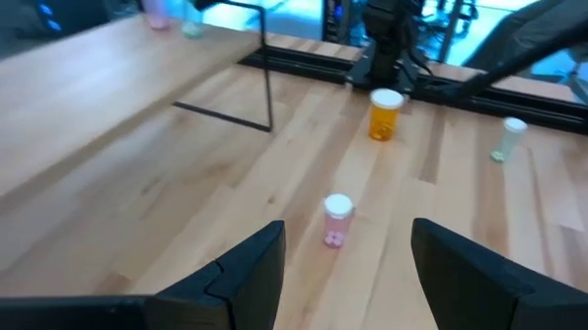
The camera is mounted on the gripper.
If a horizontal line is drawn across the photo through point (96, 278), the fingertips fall above it.
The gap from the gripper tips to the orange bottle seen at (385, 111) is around 380 mm.
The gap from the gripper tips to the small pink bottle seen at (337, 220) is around 211 mm.
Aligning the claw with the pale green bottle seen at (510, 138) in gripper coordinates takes 256 mm right and 43 mm down.
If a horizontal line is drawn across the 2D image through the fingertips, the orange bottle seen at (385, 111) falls above it.
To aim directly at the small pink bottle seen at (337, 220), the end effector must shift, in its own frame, down.
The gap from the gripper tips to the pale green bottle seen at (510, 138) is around 428 mm.
